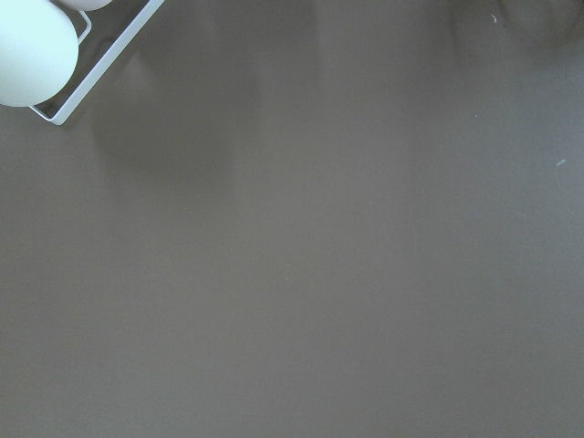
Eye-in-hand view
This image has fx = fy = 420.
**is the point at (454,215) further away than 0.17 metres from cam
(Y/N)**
Y.

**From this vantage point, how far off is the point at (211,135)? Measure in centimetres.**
34.6 centimetres.

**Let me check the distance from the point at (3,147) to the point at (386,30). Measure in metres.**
0.329 metres.

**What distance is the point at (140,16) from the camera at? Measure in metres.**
0.345 metres.

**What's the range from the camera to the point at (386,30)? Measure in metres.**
0.352 metres.

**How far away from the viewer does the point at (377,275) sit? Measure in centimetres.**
34.3 centimetres.

